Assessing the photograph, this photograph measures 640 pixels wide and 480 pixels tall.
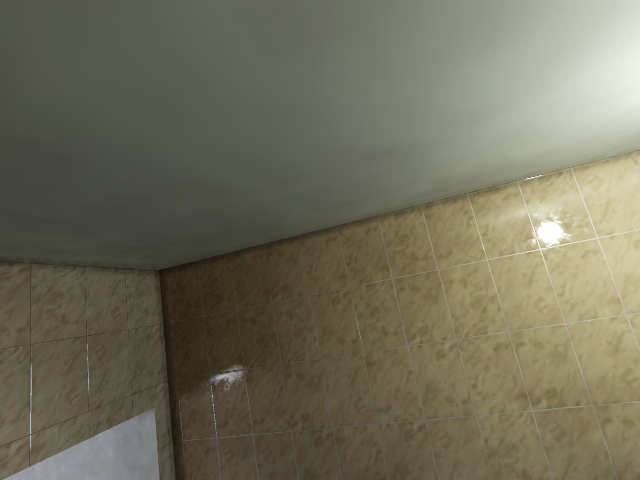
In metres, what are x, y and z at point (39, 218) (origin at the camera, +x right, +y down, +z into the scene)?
(-0.749, -0.057, 0.816)

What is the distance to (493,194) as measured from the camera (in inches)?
52.61

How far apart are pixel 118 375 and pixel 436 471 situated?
143.7 cm

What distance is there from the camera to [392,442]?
1304mm

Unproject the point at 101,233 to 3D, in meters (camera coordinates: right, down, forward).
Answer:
(-0.724, -0.022, 1.013)

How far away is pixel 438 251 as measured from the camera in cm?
136.4

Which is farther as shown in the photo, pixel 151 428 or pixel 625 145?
pixel 151 428

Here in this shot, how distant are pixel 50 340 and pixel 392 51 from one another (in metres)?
1.50

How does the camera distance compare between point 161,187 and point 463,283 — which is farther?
point 463,283

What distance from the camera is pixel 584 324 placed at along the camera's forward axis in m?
1.18

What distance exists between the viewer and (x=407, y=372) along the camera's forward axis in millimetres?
1328

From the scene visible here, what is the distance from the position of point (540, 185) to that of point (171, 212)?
56.77 inches

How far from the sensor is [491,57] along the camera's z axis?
0.53 m

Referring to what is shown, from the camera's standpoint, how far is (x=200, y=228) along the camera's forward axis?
1.16m

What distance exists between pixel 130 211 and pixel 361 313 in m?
1.01

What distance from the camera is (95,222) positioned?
91.3 cm

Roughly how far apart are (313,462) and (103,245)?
4.193 feet

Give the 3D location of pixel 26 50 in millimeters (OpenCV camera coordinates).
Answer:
(-351, -226, 365)

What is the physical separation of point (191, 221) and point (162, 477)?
1.33m

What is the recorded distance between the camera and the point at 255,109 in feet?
1.79

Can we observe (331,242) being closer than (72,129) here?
No

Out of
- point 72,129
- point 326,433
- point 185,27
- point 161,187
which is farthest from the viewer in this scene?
point 326,433

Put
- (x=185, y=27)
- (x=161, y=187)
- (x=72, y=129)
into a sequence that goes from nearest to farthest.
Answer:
(x=185, y=27)
(x=72, y=129)
(x=161, y=187)
